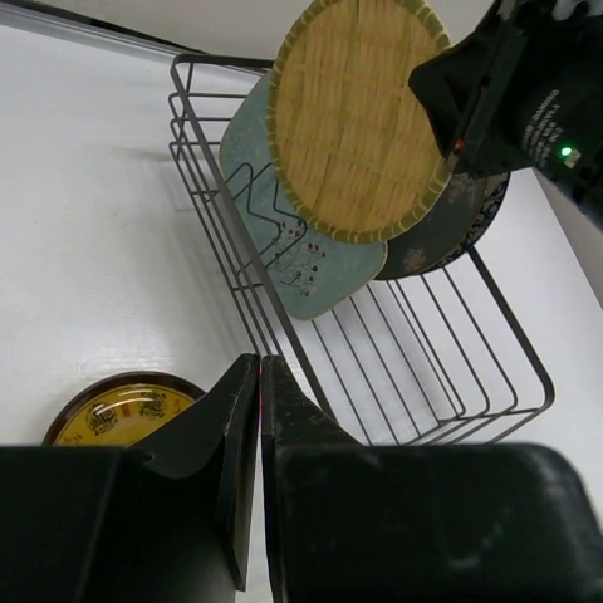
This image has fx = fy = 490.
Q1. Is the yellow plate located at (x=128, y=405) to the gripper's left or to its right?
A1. left

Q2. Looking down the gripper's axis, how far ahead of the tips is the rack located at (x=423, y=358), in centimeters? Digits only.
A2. 22.2

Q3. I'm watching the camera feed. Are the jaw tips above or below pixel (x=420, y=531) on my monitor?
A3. above

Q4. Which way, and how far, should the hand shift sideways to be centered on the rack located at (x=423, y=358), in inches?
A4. right 6.7

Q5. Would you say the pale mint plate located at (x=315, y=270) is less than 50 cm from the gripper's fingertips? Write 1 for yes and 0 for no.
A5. 1

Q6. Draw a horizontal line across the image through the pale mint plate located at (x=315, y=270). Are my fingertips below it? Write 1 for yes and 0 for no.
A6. 1

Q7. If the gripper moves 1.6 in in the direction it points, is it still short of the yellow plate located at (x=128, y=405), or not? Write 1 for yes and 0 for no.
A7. 1

